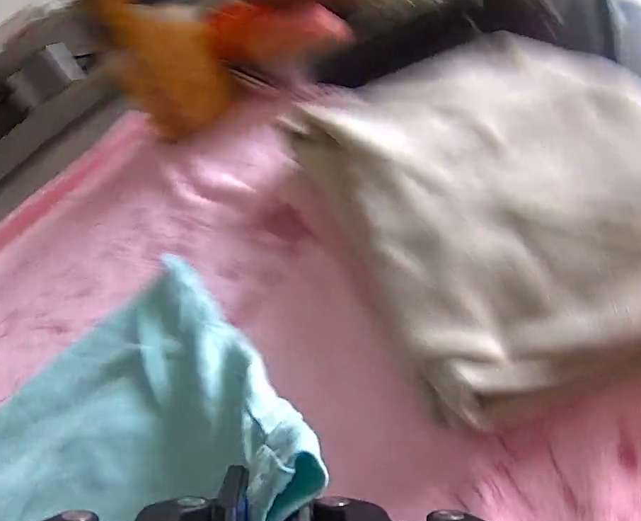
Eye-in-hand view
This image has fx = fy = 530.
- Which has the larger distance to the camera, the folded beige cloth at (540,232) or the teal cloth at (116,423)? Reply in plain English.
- Between the folded beige cloth at (540,232) and the teal cloth at (116,423), the more distant from the lens is the teal cloth.
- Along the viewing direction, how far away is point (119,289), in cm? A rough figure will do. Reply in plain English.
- The estimated depth of point (119,289) from the camera is 33 centimeters.
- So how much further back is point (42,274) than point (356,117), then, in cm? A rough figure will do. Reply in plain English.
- The additional distance from the camera to point (42,274), beyond point (356,117), is 9 centimeters.
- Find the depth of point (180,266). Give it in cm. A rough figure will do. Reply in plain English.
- Measured from the camera, point (180,266) is 30 centimeters away.
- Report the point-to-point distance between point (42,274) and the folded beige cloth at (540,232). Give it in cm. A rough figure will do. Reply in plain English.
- As the crow flies, point (42,274) to the folded beige cloth at (540,232) is 37 centimeters.
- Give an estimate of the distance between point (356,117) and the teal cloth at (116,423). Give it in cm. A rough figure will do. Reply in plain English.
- Between point (356,117) and the teal cloth at (116,423), the distance is 21 centimeters.
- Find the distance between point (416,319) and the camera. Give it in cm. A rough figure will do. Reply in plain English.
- The picture puts point (416,319) at a depth of 20 centimeters.
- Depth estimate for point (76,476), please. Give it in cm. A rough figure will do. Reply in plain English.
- The depth at point (76,476) is 21 centimeters.
